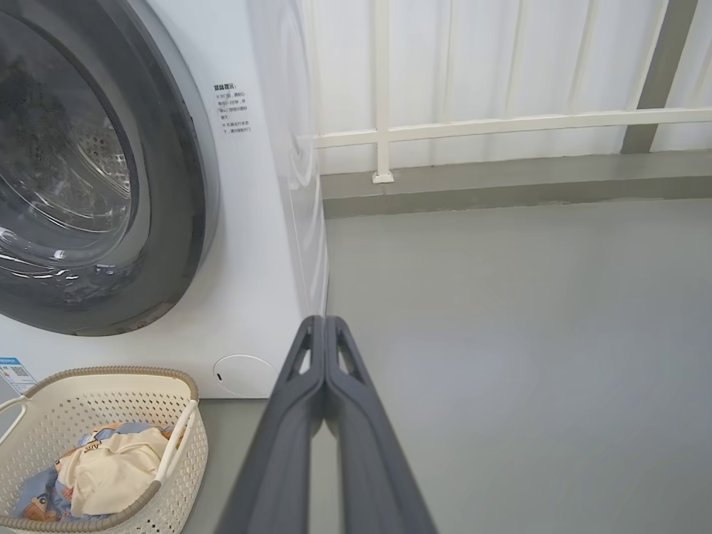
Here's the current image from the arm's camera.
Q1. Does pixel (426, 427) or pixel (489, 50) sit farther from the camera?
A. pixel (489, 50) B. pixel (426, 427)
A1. A. pixel (489, 50)

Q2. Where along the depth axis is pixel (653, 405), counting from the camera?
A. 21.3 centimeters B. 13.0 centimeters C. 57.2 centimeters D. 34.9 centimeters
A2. C. 57.2 centimeters

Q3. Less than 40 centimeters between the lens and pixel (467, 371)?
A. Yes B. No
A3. B. No

